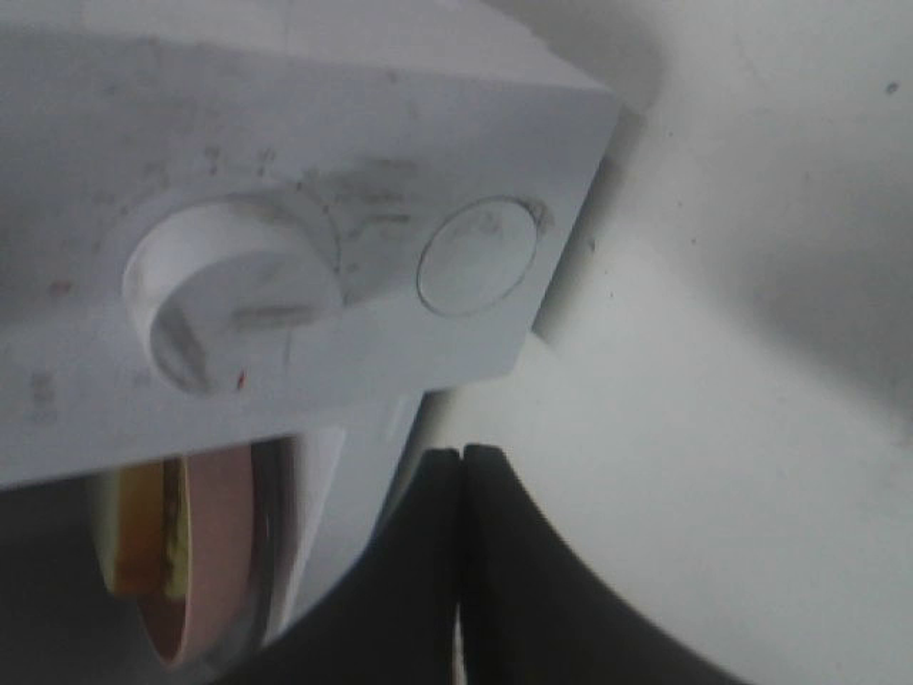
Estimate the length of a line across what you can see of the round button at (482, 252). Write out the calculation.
Actual size: about 3.4 cm
Endpoints: (428, 307), (526, 209)
Size in the image = sqrt((526 - 428)^2 + (307 - 209)^2) = 139 px
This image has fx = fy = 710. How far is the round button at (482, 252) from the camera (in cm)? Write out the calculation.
Distance = focal length * actual size / size in the image = 710 * 3.4 / 139 = 17.4 cm
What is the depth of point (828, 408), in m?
0.156
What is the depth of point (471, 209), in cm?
16.5
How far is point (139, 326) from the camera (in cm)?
12.7
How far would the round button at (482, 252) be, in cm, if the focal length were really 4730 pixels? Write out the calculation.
Distance = focal length * actual size / size in the image = 4730 * 3.4 / 139 = 115.7 cm
